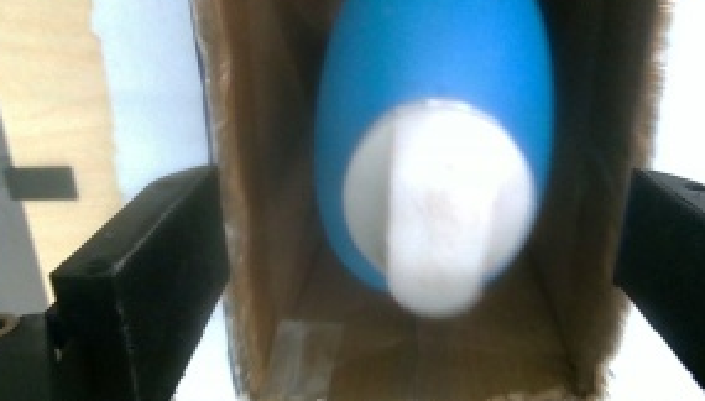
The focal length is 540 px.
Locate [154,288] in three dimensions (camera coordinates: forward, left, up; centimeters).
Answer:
(7.8, 2.8, -1.2)

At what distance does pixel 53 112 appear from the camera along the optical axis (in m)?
0.330

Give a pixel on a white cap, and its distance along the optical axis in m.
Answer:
(441,204), 0.111 m

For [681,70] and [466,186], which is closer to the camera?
[466,186]

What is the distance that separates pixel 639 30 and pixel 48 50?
320 millimetres

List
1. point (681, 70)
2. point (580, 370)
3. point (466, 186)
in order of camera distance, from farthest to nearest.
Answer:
point (681, 70)
point (580, 370)
point (466, 186)

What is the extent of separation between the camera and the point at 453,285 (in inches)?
4.67

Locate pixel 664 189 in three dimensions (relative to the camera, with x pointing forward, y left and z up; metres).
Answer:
(0.086, -0.051, 0.002)

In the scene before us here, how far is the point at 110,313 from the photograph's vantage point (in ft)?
0.226

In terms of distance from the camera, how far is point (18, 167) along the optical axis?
1.136 ft

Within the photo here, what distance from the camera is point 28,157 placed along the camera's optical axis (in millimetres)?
343

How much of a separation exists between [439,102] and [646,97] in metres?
0.039

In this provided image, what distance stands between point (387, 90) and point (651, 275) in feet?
0.202

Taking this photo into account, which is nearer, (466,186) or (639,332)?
(466,186)

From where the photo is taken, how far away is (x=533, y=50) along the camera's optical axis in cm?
12.1

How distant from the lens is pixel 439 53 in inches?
4.44

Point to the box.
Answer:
(253, 132)

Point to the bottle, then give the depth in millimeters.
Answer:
(439, 43), 114 millimeters

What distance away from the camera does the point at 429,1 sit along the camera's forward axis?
117 millimetres

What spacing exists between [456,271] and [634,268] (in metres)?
0.036
